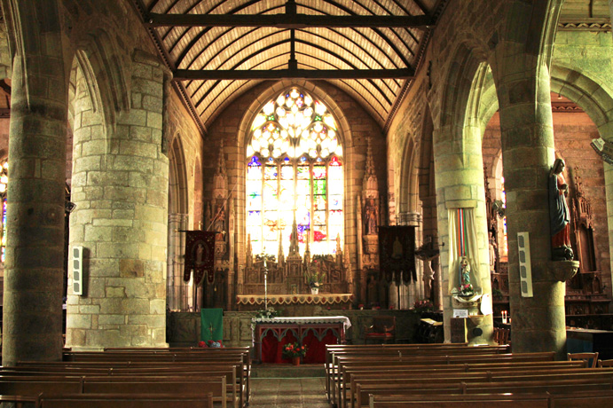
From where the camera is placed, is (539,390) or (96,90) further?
(96,90)

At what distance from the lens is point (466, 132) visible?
11086 mm

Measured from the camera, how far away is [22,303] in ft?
21.5

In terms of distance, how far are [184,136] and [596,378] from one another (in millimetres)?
13017

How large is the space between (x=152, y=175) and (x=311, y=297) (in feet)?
24.1

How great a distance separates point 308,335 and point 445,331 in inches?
105

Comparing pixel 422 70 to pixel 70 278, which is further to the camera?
pixel 422 70

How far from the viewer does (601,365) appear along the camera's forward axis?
20.6 feet

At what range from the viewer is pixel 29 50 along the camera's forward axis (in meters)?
7.20

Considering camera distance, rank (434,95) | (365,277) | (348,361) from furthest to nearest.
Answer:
1. (365,277)
2. (434,95)
3. (348,361)

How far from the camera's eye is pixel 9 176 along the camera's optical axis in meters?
6.89

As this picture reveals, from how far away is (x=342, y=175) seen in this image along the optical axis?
1928cm

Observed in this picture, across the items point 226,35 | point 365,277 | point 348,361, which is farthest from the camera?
point 365,277

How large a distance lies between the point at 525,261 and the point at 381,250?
740 cm

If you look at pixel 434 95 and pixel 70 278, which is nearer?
pixel 70 278

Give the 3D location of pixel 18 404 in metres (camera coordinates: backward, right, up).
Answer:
(-4.45, -2.16, -1.50)

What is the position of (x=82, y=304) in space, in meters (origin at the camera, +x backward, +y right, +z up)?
(-9.85, -3.71, -1.67)

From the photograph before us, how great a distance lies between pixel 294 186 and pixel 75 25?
11548 mm

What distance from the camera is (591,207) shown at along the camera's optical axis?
52.0 ft

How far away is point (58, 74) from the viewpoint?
7.33 meters

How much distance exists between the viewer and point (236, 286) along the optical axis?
17.9 meters

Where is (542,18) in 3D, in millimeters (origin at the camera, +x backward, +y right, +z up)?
(-7387, 2940, 2315)

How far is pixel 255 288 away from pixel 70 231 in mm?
8449
